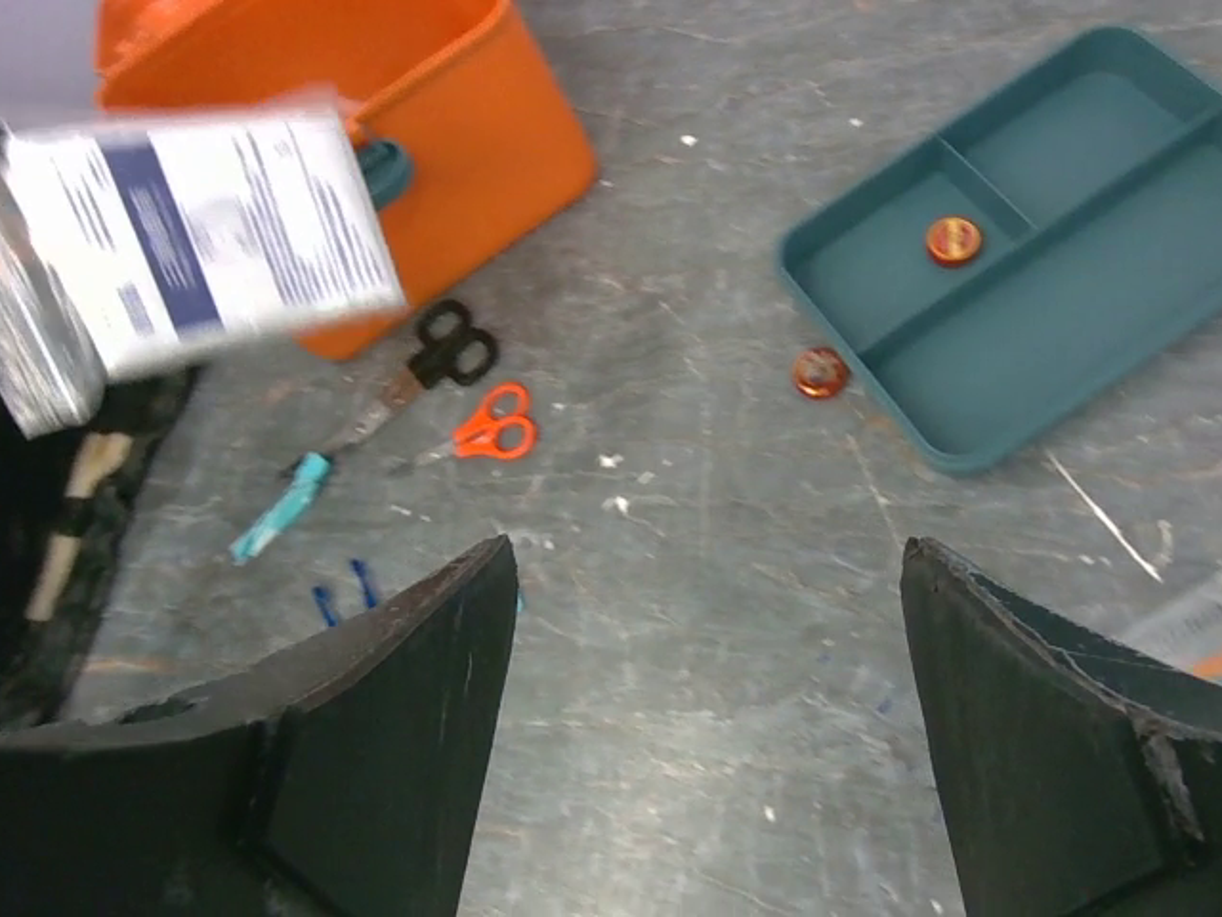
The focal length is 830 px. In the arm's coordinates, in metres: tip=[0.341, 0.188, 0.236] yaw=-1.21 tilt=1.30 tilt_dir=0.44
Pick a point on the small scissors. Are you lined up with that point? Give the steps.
Small scissors: at (447, 333)
Spot straight below the gripper: (846, 704)
Offset right in the picture ~ -0.216 m
Offset up in the picture ~ 0.211 m
Picture right, in the arm's axes = (cos(yaw), sin(yaw)) = (cos(-1.21), sin(-1.21)) = (0.353, -0.936)
Picture up, in the arm's axes = (-sin(yaw), cos(yaw)) = (0.936, 0.353)
Move = offset right * picture right + offset up * picture up = -0.216 * (0.353, -0.936) + 0.211 * (0.936, 0.353) = (0.121, 0.277) m
Goal = tip + move = (0.341, 0.188) + (0.121, 0.277) = (0.462, 0.465) m
Length of the move = sqrt(0.121**2 + 0.277**2) = 0.302 m
Lined up (within 0.02 m)? 0.302 >= 0.02, so no
